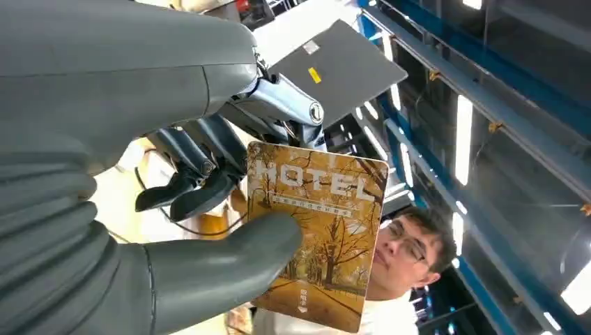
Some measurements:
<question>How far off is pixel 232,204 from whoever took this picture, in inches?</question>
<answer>26 in</answer>
